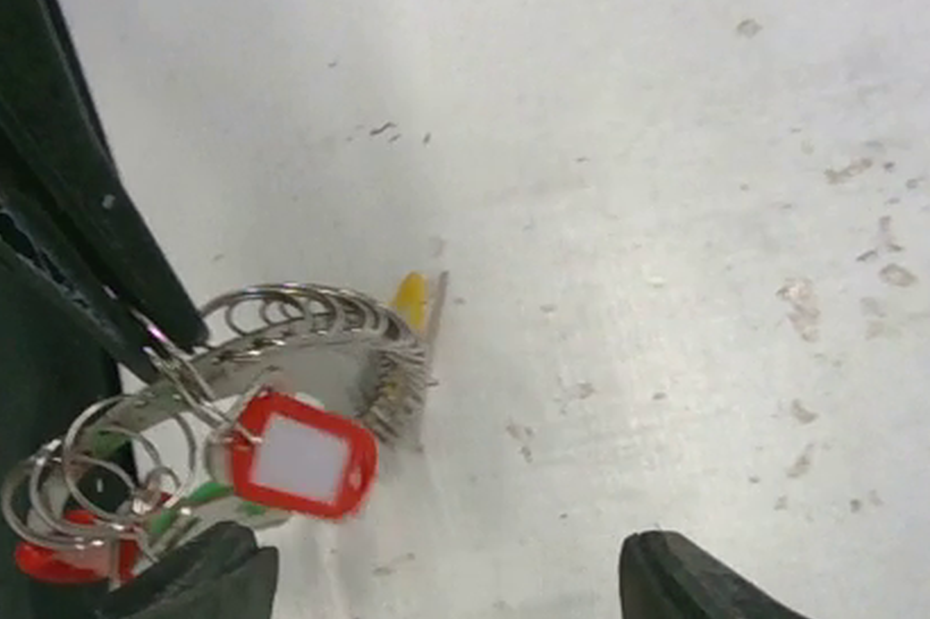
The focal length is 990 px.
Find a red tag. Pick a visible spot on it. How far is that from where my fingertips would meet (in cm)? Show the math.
Where the fingertips would meet: pixel (442, 547), depth: about 14.9 cm
Red tag: pixel (298, 450), depth: about 18.8 cm
Ahead = object depth - fingertip depth = 18.8 - 14.9 = 3.9 cm
Right of the fingertips: about -2.8 cm
Down from the fingertips: about -1.4 cm
Straight-line distance = sqrt(ahead^2 + right^2 + down^2) = sqrt(3.9^2 + (-2.8)^2 + (-1.4)^2) = 5.0 cm
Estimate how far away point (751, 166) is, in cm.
32.9
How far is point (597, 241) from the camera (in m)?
0.329
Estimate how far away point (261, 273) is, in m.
0.339
